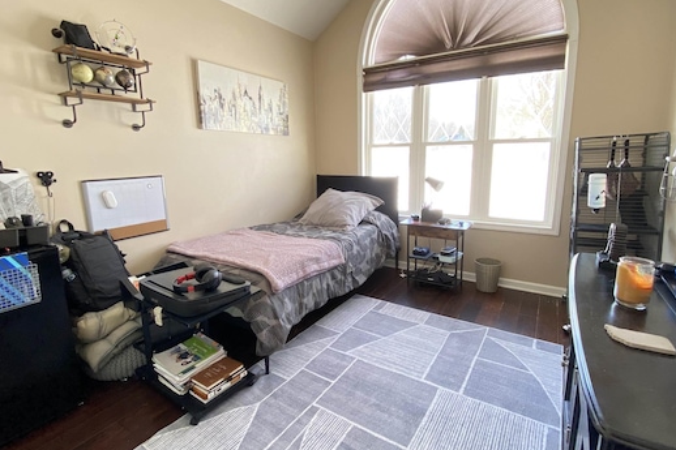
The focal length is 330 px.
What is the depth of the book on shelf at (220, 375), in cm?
177.4
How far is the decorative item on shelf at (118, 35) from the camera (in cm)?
222.1
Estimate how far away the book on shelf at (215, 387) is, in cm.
172.5
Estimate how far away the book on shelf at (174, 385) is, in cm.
174.0
